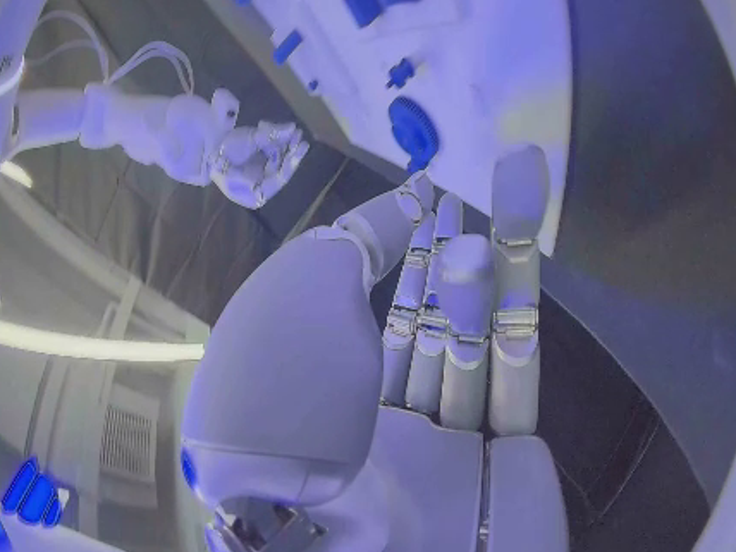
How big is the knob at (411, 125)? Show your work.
Real size ~ 5.2 cm
Endpoints: (399, 97), (427, 161)
Size in the image = sqrt((427 - 399)**2 + (161 - 97)**2) = 70 px
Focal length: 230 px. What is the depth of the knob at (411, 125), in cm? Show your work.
Depth = focal length * real size / size in the image = 230 * 5.2 / 70 = 17.1 cm
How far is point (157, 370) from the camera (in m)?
1.865
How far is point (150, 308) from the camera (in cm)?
219.3
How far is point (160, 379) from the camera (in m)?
1.837
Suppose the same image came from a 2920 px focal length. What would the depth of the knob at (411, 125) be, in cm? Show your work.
Depth = focal length * real size / size in the image = 2920 * 5.2 / 70 = 216.9 cm
